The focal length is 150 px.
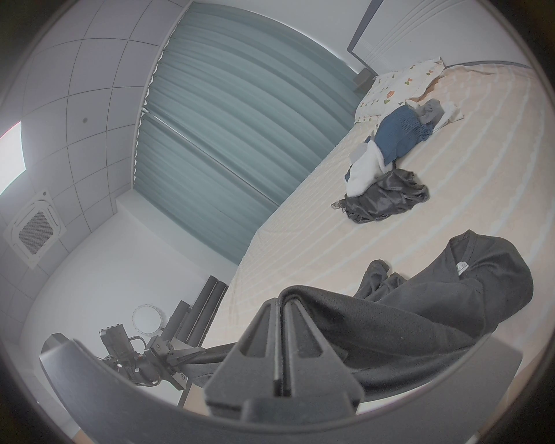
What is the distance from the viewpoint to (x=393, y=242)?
0.854 feet

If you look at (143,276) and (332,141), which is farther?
(143,276)

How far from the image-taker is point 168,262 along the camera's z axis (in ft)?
7.758

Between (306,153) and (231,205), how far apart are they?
4.034ft

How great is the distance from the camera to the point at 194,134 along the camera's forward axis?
157.5 centimetres

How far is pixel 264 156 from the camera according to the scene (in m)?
1.624

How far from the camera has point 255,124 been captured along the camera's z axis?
1425 millimetres

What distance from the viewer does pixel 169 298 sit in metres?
2.048

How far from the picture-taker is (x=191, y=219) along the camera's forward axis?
2.434m

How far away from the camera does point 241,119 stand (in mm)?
1415

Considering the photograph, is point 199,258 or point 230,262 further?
point 230,262

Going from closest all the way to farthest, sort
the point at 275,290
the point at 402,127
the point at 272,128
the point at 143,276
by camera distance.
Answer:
the point at 402,127, the point at 275,290, the point at 272,128, the point at 143,276

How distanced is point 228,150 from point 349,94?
1.451m

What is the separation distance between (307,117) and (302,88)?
0.964 ft

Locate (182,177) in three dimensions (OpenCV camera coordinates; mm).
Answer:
(-1416, -664, 1974)

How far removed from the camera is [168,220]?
2494mm

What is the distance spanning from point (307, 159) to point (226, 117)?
1.031 metres

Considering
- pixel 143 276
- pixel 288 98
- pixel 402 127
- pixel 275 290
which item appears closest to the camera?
pixel 402 127

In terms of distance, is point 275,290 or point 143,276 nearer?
point 275,290

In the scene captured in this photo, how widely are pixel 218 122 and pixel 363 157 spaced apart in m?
1.706

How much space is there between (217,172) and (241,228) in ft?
2.990

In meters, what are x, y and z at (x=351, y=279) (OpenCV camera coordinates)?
(0.167, 0.129, 0.303)

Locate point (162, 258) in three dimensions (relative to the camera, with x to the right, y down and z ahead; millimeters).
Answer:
(-2132, 673, 2338)
